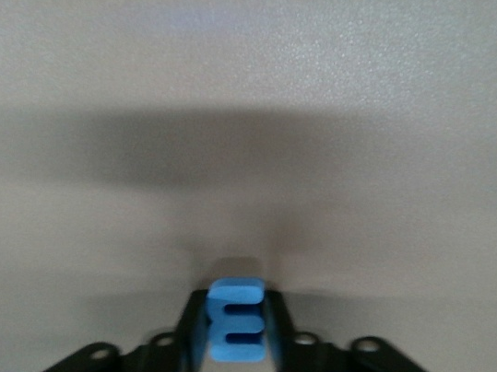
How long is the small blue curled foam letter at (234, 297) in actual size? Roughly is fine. About 36 mm.
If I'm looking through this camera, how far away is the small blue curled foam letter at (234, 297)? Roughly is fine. About 140 mm.
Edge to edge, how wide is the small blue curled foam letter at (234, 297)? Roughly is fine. About 21 mm.
